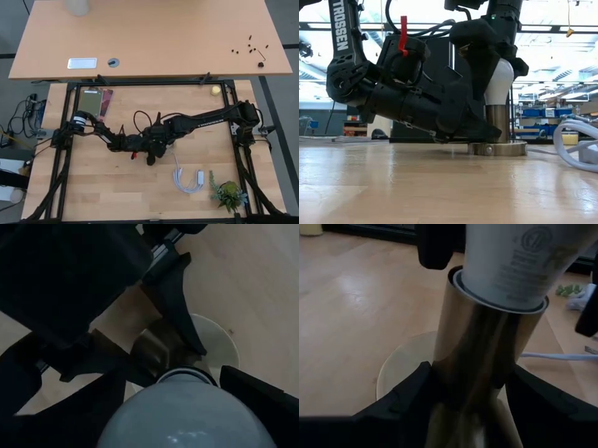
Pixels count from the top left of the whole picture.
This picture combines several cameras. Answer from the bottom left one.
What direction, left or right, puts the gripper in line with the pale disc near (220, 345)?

right

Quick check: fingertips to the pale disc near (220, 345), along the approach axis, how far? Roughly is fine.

77 mm

